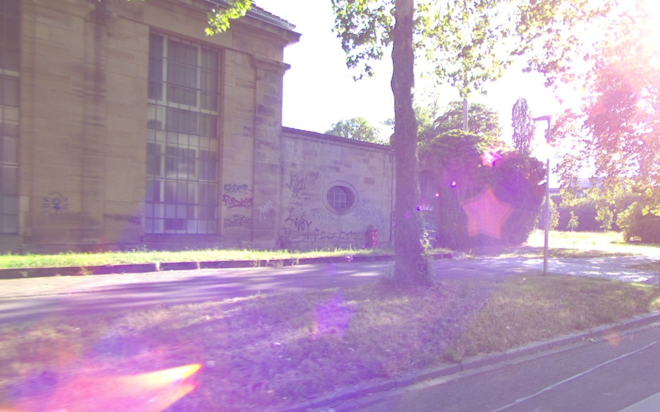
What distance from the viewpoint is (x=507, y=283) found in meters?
10.8

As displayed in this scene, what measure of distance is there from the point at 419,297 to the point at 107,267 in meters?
7.38

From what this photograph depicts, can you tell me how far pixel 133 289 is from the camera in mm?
9586

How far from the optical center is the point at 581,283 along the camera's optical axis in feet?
35.9

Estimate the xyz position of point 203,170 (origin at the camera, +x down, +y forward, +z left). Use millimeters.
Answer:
(-1143, 17098, 4268)

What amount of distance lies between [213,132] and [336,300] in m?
11.3

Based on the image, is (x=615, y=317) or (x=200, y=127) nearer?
(x=615, y=317)

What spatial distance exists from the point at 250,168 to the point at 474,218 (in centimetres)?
1284

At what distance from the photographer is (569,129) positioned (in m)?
30.7

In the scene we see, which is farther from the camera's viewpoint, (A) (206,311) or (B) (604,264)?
(B) (604,264)

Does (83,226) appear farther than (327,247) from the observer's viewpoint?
No

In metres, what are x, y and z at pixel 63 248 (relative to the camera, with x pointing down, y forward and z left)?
(1.13, 13.93, 7.21)

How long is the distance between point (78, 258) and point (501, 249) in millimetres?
18773

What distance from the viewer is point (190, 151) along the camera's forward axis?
1672 centimetres

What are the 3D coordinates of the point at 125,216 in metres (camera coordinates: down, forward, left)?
(0.33, 15.17, 6.07)

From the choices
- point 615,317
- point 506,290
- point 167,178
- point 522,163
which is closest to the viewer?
point 615,317

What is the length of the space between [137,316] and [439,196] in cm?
1987

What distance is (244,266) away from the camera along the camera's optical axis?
1335cm

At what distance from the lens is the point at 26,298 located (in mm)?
8607

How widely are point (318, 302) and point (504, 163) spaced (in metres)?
21.3

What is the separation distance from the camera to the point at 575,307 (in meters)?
8.23

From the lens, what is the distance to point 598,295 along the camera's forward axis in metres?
9.50

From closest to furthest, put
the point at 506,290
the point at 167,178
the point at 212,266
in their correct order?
the point at 506,290 → the point at 212,266 → the point at 167,178
